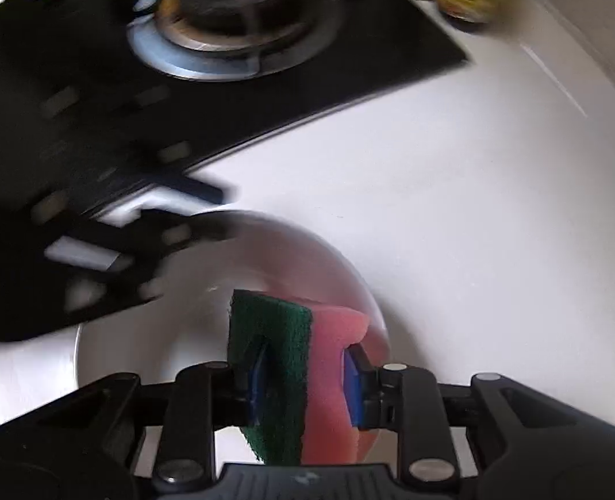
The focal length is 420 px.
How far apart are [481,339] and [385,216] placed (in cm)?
11.3

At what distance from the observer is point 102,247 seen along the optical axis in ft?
0.441

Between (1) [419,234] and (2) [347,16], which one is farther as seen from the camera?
(2) [347,16]

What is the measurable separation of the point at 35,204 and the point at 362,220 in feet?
0.746

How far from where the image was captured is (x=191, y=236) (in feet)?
0.583

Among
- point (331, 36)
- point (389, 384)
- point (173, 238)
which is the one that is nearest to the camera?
point (389, 384)

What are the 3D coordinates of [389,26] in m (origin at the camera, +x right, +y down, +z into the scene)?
(0.081, -0.217, 0.372)

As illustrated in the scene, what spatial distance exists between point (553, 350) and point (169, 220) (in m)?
0.282

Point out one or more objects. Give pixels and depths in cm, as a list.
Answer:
- round burner [232, 11]: 31.5 cm
- white countertop [491, 230]: 31.1 cm
- white bowl [180, 327]: 25.6 cm

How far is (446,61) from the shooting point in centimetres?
36.3

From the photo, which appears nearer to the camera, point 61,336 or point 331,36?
point 61,336

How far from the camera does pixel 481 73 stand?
0.366m

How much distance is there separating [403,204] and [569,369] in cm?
18.5

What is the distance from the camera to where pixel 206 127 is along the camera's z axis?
318 millimetres

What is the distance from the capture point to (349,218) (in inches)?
12.01

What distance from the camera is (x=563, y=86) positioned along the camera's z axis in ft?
1.212

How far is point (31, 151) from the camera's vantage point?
30.3 cm

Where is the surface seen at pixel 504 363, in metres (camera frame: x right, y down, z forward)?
(0.141, 0.081, 0.276)
